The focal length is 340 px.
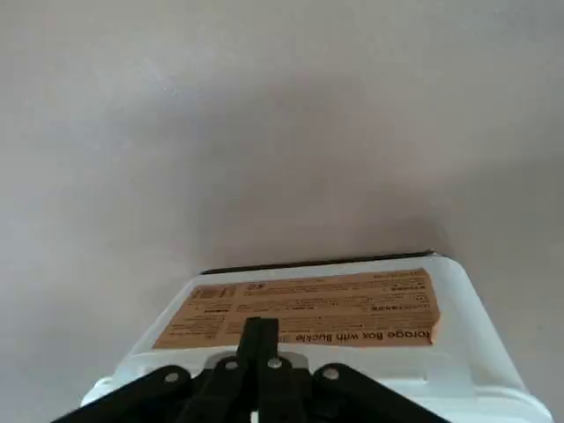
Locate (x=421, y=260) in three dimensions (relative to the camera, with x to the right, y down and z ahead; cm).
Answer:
(8.8, 3.0, 21.5)

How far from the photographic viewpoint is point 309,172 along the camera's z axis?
0.698ft

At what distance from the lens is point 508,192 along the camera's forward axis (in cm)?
19.3

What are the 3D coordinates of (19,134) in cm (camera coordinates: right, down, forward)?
(-19.2, -5.7, 24.6)

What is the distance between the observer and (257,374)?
11.4cm

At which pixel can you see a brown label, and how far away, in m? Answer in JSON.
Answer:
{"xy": [300, 309], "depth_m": 0.190}

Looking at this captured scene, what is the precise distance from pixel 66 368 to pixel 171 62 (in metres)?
0.36

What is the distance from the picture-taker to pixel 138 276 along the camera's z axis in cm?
28.6

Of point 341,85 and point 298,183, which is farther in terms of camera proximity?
point 298,183

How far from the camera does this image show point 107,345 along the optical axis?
339 mm

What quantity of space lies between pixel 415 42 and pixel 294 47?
0.202 ft

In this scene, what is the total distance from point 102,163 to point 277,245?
13.8cm

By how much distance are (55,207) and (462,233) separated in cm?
29.9

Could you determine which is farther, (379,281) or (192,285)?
(192,285)

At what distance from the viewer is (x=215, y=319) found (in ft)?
0.65

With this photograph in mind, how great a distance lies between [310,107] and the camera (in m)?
0.20

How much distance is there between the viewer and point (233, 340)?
176mm
